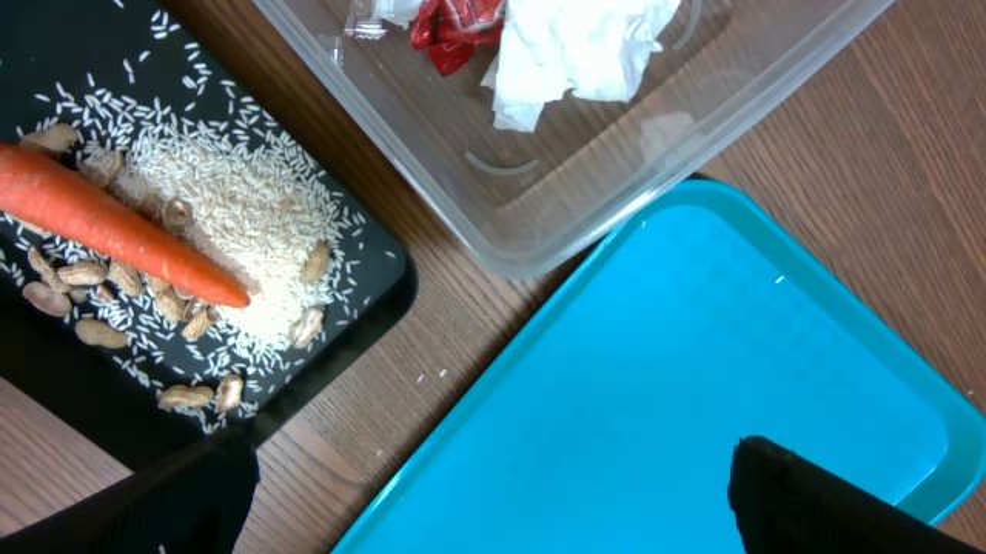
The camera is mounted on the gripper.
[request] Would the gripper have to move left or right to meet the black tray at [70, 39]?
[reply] left
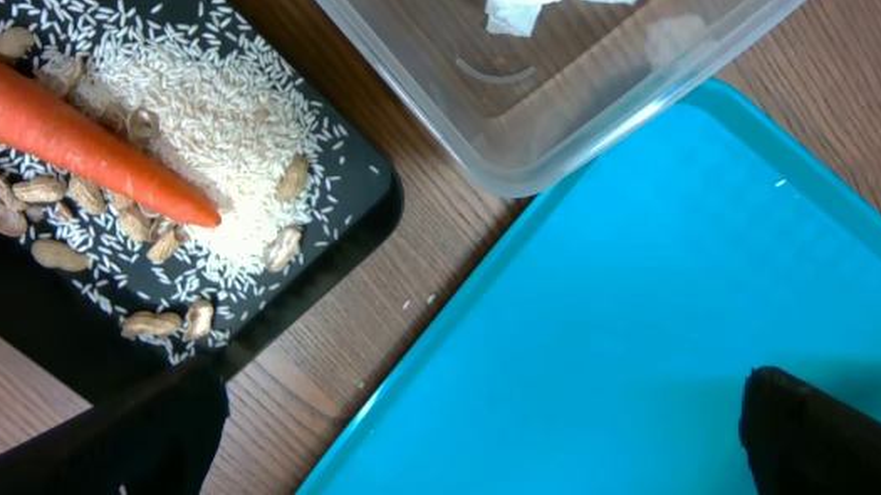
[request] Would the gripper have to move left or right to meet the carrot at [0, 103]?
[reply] left
